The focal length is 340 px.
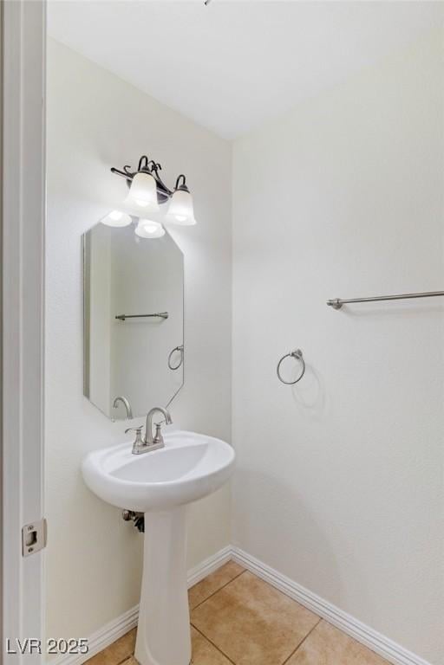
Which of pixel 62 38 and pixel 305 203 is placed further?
pixel 305 203

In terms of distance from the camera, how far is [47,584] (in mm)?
1280

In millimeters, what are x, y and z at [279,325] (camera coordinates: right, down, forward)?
(306, -39, 1802)

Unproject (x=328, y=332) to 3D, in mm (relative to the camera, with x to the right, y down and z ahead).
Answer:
(502, 2, 1604)

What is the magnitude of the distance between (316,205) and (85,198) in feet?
3.48

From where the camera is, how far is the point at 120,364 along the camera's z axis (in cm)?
152

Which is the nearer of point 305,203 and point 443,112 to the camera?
point 443,112

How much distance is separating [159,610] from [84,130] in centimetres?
195

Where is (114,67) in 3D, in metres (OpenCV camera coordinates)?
(-0.47, -1.15, 1.47)

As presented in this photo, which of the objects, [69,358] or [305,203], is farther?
[305,203]

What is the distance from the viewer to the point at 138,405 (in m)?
1.59

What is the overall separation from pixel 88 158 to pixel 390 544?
79.7 inches

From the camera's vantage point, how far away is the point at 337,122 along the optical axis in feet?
5.18

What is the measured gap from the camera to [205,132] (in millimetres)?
1891

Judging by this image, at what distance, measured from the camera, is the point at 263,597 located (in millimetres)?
1703

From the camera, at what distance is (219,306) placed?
1978 millimetres

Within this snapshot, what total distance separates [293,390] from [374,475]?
20.2 inches

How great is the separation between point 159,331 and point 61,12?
4.14 ft

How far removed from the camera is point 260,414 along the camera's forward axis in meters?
1.90

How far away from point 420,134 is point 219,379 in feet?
4.83

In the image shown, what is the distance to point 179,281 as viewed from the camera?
1765 millimetres
